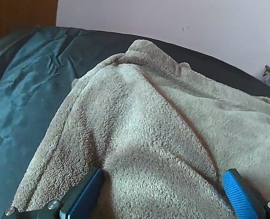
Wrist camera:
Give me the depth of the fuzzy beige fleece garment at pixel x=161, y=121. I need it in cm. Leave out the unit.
13.2
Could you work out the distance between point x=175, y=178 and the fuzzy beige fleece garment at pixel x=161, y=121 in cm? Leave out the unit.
4.6
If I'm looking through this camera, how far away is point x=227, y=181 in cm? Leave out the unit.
9.6
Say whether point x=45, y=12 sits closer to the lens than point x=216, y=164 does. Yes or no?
No
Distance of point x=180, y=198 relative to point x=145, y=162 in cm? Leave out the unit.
3.4
